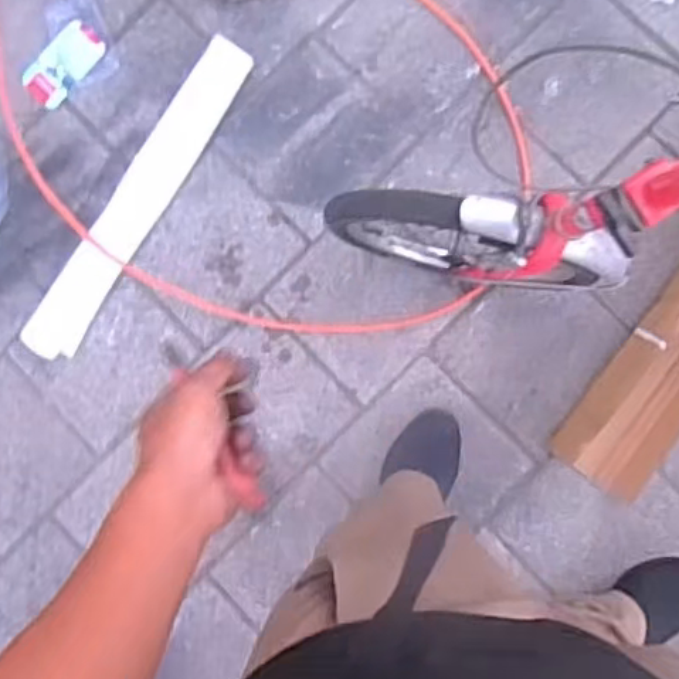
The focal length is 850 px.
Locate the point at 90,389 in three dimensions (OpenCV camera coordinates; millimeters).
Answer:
(-417, 80, 1448)

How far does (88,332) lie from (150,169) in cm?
29.0

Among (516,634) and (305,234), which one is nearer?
(516,634)

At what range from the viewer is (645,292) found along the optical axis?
4.319 feet

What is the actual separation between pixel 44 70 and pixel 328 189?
53.4 centimetres

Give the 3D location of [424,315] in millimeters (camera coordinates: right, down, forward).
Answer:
(137, -41, 1375)

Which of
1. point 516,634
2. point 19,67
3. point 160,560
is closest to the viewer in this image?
point 516,634

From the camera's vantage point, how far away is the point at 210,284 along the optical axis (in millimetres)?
1412

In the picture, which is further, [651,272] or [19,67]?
[19,67]

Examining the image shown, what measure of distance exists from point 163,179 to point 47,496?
563 mm

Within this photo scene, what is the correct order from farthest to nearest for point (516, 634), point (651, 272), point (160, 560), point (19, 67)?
1. point (19, 67)
2. point (651, 272)
3. point (160, 560)
4. point (516, 634)

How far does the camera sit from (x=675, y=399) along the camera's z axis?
4.234 feet

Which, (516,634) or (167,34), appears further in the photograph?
(167,34)

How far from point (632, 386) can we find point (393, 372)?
366 millimetres

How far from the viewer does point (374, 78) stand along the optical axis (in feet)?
4.506

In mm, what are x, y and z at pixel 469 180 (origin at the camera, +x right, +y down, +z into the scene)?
(211, -258, 1363)

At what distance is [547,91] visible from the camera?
1.335 metres

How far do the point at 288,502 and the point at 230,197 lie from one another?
504 mm

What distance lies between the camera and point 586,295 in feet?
4.357

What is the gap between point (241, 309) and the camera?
4.619 feet

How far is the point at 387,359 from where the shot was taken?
1387 mm

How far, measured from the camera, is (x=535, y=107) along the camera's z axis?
4.387 feet

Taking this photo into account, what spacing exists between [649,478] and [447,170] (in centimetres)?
56.9
